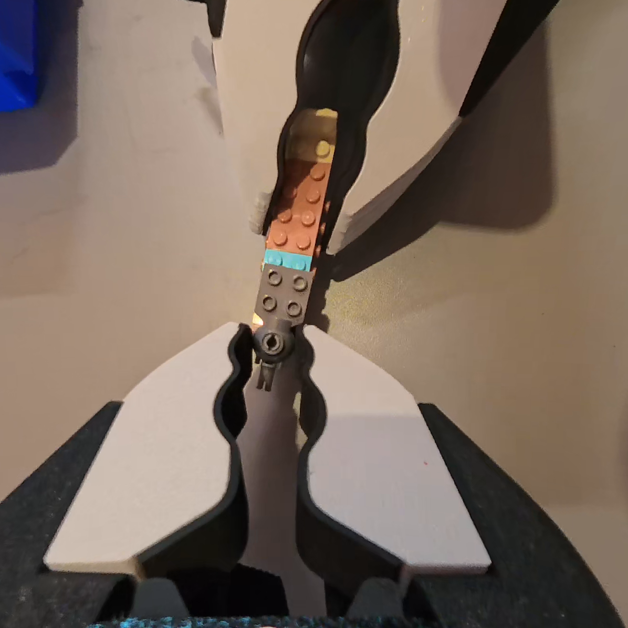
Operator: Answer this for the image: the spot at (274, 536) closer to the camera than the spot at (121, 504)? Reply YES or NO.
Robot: NO.
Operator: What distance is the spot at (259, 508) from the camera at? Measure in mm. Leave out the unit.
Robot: 162
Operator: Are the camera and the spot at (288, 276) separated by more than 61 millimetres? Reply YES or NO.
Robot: YES.
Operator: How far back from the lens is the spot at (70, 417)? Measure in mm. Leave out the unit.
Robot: 174
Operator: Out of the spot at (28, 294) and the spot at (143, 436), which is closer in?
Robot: spot at (143, 436)
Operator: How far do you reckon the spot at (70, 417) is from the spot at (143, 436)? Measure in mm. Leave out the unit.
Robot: 124
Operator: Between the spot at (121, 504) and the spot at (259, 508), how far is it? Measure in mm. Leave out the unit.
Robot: 110
